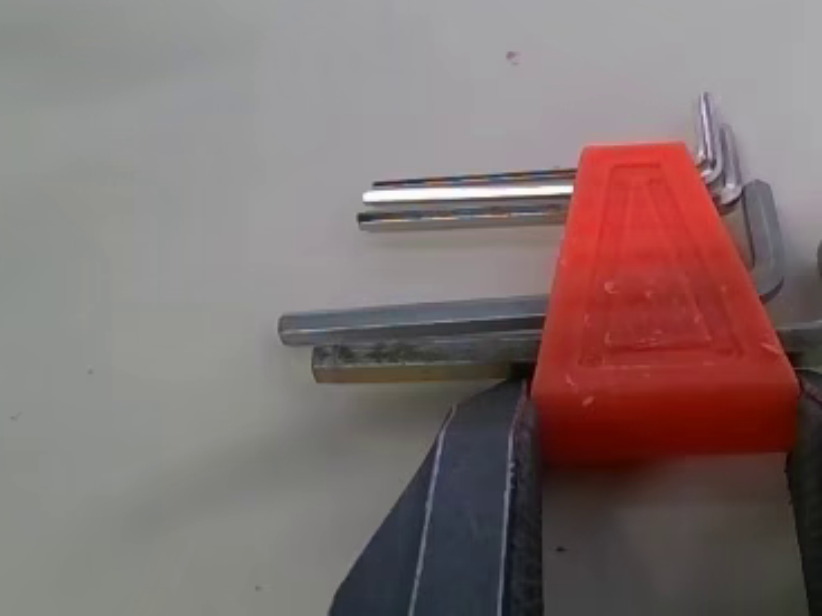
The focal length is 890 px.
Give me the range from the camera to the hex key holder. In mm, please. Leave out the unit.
98
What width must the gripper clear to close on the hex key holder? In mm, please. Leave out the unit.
23
